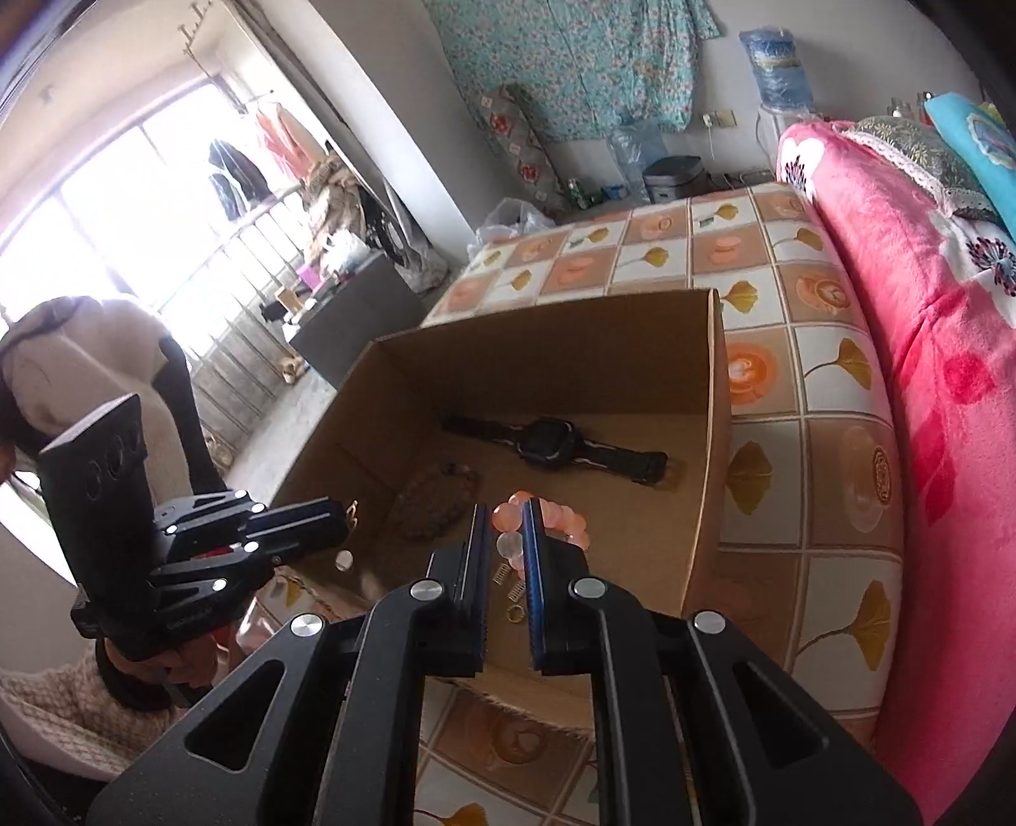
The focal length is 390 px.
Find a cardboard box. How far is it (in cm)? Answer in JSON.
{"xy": [636, 368], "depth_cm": 26.0}
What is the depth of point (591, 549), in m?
0.250
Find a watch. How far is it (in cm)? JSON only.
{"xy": [548, 443], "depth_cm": 30.8}
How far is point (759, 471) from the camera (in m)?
0.218
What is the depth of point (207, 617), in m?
0.111
